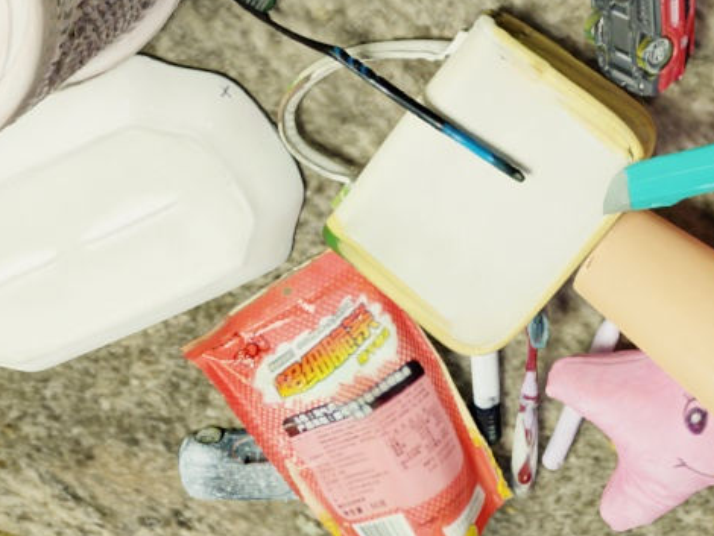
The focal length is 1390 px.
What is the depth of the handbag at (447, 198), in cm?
74.5
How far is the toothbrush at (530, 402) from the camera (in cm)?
83.6
